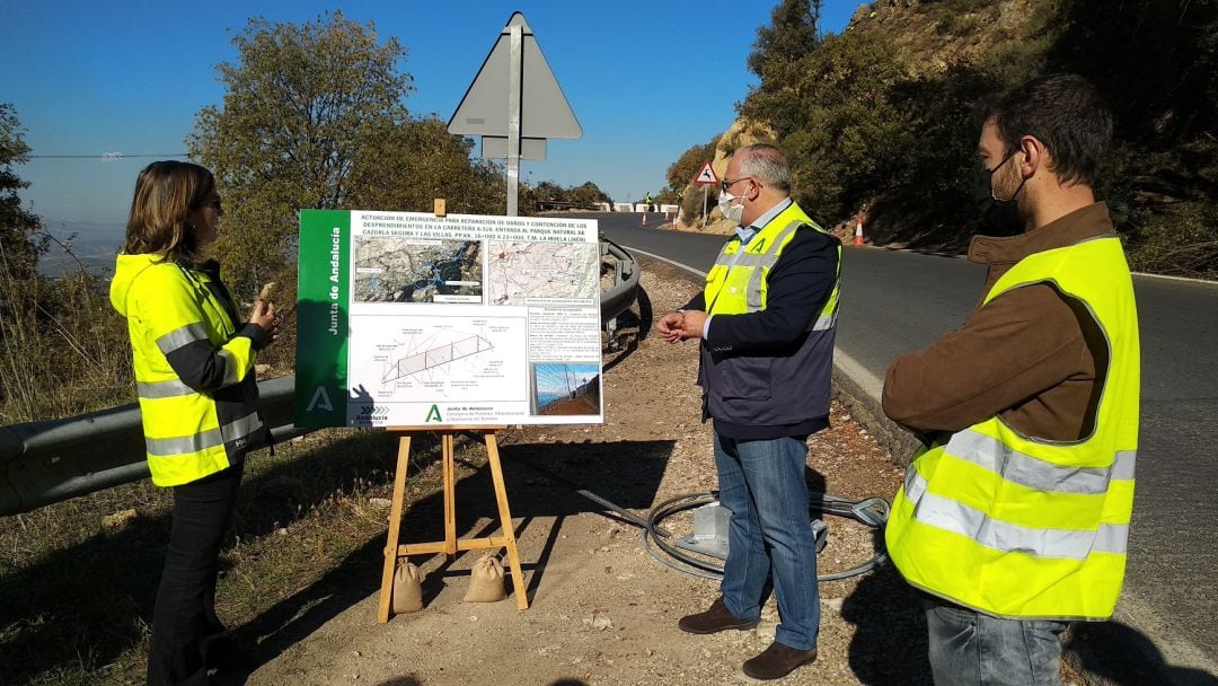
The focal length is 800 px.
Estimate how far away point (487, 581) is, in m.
3.814
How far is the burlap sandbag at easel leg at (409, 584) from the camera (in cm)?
371.1
